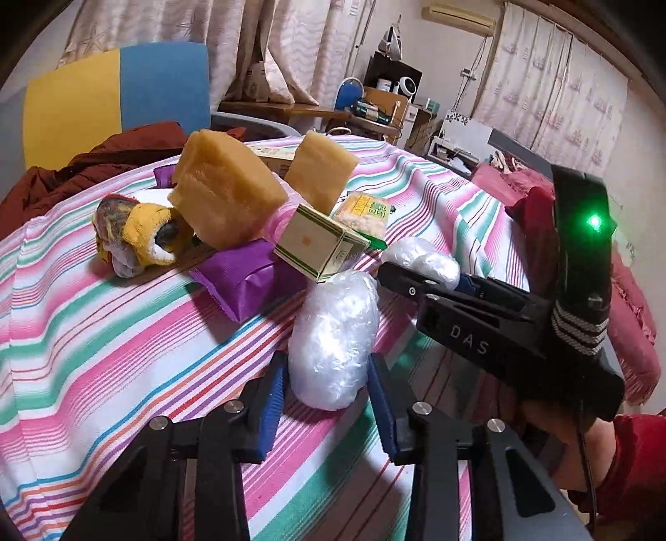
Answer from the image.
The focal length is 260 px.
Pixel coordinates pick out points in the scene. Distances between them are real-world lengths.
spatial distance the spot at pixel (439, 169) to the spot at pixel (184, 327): 0.714 m
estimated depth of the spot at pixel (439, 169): 0.604 m
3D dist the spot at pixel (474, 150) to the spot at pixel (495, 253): 2.675 m
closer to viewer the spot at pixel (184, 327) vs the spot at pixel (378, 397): the spot at pixel (378, 397)
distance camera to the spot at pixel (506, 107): 1.684 m
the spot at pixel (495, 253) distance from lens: 0.284 m
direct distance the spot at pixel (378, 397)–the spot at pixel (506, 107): 3.189 m
